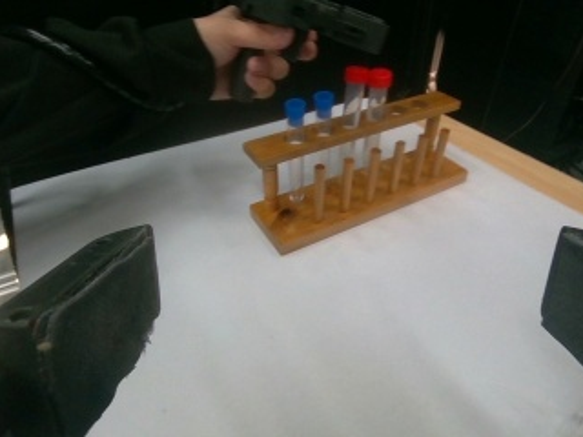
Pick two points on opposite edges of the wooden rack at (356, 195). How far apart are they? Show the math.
Actual size ≈ 19.8 cm
Edges: (262, 198), (446, 146)
Size in pixels = √((446 − 262)² + (198 − 146)²) = 191 px
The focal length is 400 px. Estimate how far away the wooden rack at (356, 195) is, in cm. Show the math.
Depth = focal length × actual size ÷ size in pixels = 400 × 19.8 ÷ 191 = 41.5 cm
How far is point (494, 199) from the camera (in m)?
0.429
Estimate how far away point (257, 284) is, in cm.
33.3
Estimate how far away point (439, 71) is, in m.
1.505
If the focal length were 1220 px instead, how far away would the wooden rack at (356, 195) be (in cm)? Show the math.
Depth = focal length × actual size ÷ size in pixels = 1220 × 19.8 ÷ 191 = 126.5 cm
